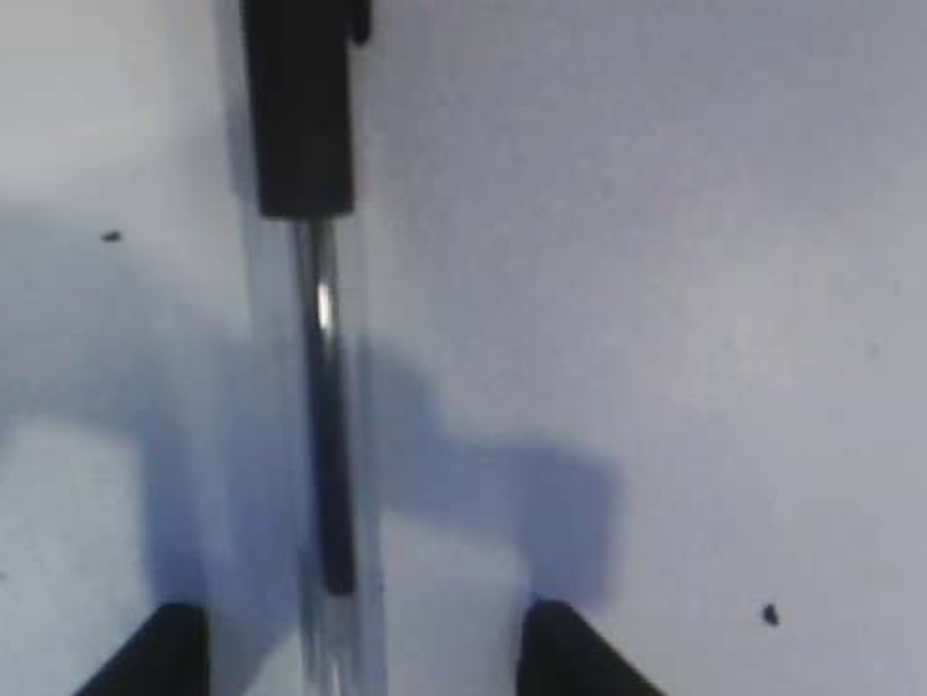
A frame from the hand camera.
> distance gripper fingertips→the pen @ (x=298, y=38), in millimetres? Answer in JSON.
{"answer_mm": 76}
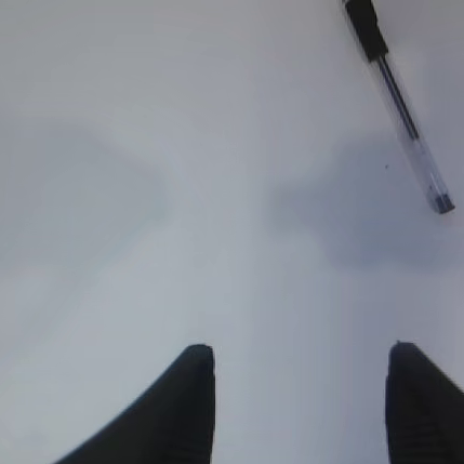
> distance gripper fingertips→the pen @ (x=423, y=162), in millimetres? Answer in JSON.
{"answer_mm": 179}
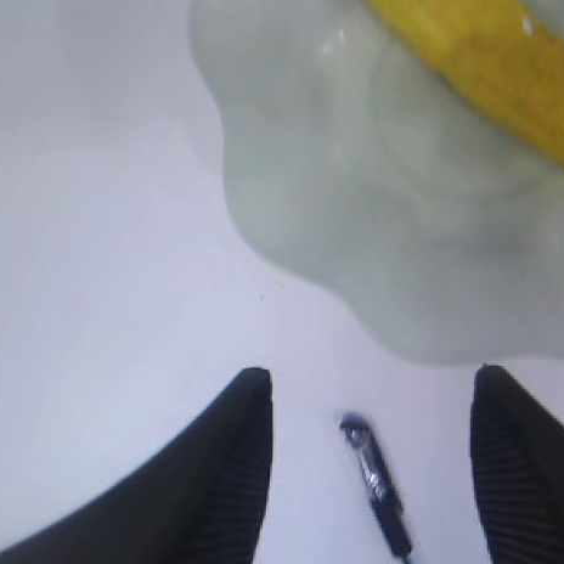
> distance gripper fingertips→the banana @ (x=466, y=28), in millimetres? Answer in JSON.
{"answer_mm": 159}
